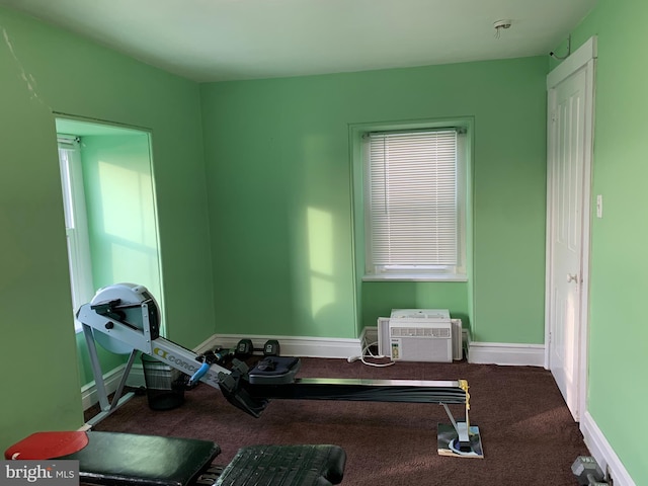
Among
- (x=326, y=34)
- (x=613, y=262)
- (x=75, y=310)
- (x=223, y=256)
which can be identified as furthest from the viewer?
(x=223, y=256)

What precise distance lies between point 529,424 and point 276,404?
5.27 ft

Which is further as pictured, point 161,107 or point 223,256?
point 223,256

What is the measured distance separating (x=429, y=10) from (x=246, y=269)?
257 cm

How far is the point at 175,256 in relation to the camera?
3.80 metres

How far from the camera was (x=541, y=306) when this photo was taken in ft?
12.3

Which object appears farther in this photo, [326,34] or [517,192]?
[517,192]

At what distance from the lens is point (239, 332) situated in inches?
172

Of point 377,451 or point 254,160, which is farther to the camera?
point 254,160

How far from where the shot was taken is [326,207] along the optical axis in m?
4.03

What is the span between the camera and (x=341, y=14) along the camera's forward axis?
2598 mm

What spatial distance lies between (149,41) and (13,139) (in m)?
1.00

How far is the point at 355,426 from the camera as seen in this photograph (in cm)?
299

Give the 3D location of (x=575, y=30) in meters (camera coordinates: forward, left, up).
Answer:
(2.90, -1.50, 1.27)

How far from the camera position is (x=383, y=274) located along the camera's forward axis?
439 cm

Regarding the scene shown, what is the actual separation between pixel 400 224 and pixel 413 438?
1.99m

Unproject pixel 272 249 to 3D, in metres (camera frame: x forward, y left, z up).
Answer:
(4.19, 0.44, -0.06)

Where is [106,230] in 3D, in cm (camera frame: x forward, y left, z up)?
(366, 163, 10)

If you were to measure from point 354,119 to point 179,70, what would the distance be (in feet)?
4.56

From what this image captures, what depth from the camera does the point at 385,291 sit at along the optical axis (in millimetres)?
4336

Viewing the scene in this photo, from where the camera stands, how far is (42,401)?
2596 millimetres

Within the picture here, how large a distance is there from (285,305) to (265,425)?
1.35m

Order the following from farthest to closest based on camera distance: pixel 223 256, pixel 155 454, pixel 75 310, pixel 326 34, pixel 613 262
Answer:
pixel 223 256
pixel 75 310
pixel 326 34
pixel 613 262
pixel 155 454
